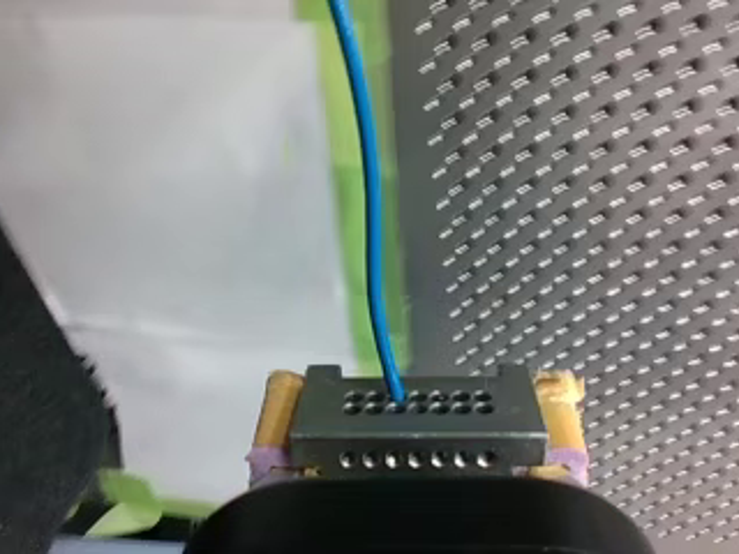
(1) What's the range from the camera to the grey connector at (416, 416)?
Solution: Its depth is about 10.9 centimeters.
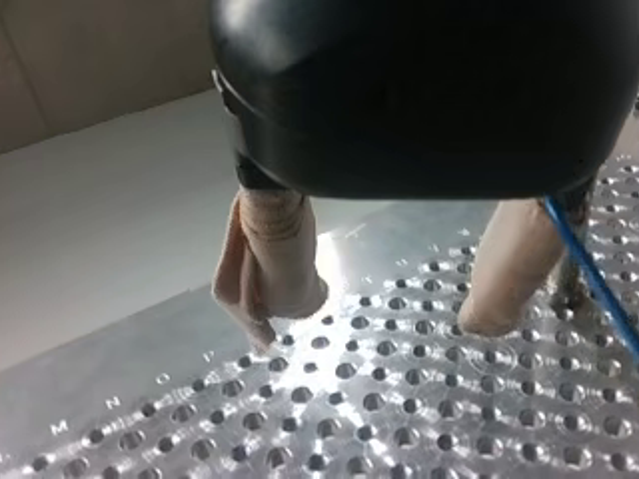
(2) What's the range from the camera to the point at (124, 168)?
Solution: Its depth is about 206.4 centimeters.
